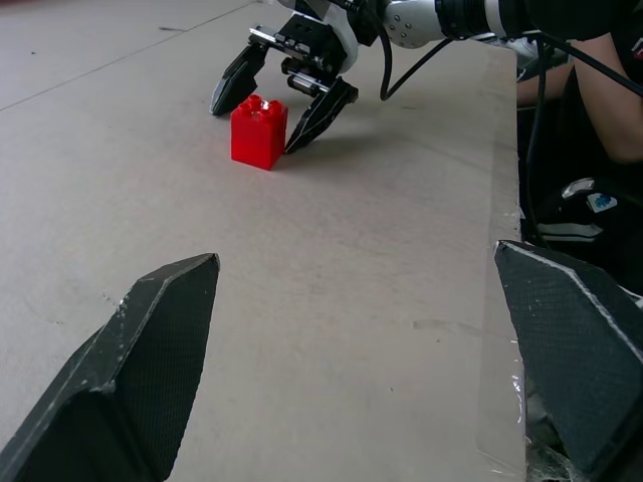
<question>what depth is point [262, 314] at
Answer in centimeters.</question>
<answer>19.6</answer>
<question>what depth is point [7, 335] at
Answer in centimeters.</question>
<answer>16.8</answer>
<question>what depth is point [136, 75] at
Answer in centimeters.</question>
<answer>36.4</answer>
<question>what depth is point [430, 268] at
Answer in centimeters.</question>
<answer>23.6</answer>
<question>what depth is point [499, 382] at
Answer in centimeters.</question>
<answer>18.6</answer>
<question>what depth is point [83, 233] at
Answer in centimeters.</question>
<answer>22.0</answer>
